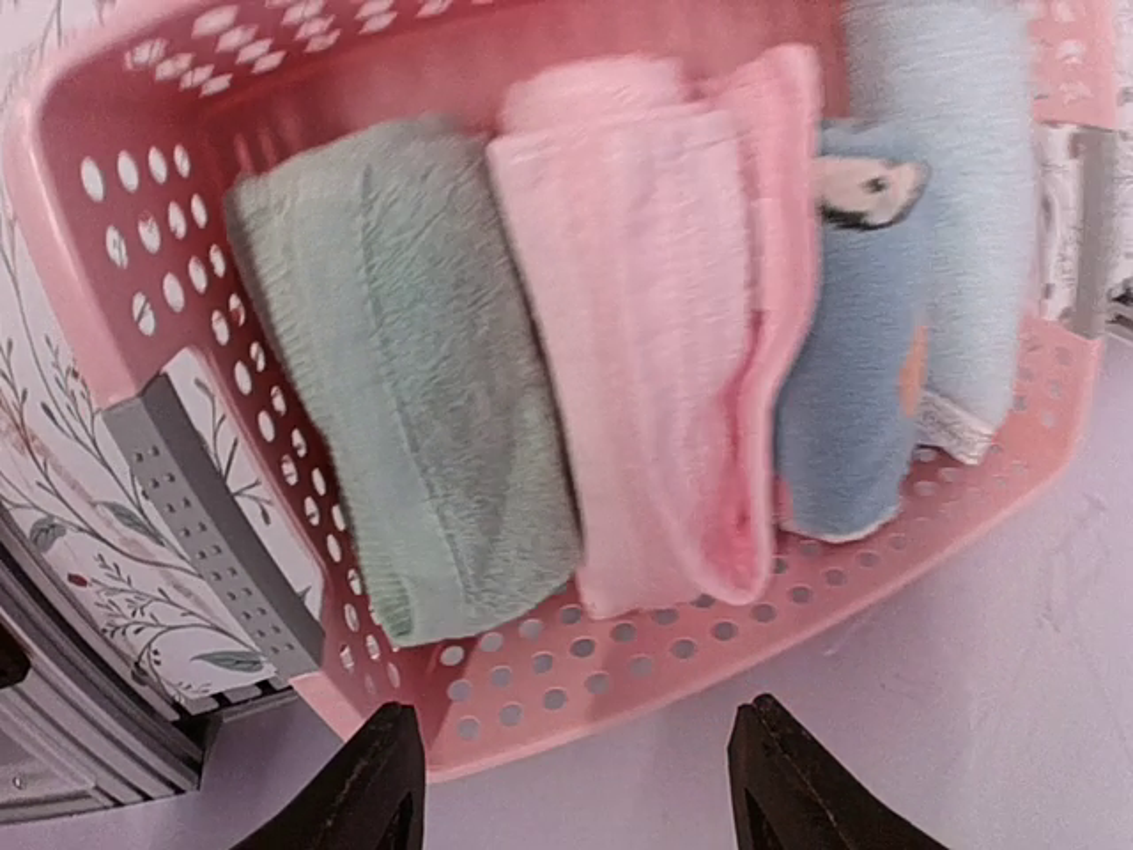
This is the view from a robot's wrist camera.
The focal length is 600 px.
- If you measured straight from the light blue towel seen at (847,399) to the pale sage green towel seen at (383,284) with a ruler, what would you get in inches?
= 5.1
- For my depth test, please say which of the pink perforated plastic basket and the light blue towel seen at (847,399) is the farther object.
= light blue towel
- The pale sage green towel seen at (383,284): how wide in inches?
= 2.2
